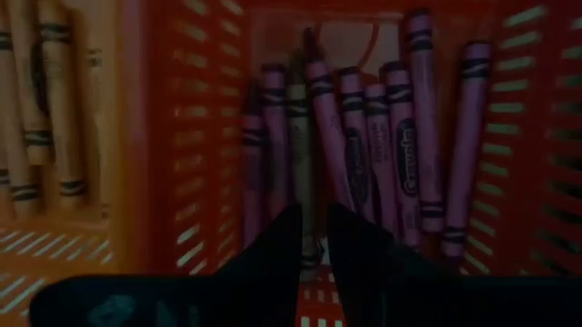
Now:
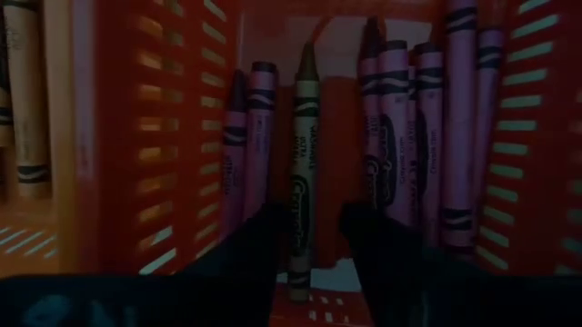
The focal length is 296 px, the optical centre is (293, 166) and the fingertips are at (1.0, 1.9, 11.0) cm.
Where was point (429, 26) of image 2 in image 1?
[397, 44]
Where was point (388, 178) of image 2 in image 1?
[362, 180]
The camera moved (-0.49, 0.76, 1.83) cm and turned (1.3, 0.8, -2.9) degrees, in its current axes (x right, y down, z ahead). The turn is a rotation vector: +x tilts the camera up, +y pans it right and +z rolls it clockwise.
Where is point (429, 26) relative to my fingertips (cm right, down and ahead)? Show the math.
Match in image 1: (397, 44)
Lens distortion: small
Without the rotation = (397, 44) rotated by (-1.3, -0.8, 2.9) degrees = (397, 58)
Parallax in x = 397 - 429 = -32 px
Pixels from centre = 397 - 293 = 104 px
Depth = (focal length * move right - pixels from centre * move ahead) / parallax = (296 * (-0.49) - 104 * 1.83) / (-32) = (-145.04 - 190.32) / (-32) = -335.36 / (-32) = 10.5 cm
Right of the camera = (x - centre x) * depth / focal length = (429 - 293) * 10.5 / 296 = 4.8 cm
Down from the camera = (y - centre y) * depth / focal length = (26 - 166) * 10.5 / 296 = -5.0 cm
From the fingertips = (right, down, depth) - fingertips = (4.8, -5.0, 10.5) - (1.0, 1.9, 11.0) = (3.8, -6.9, -0.5) cm
Between the fingers? no
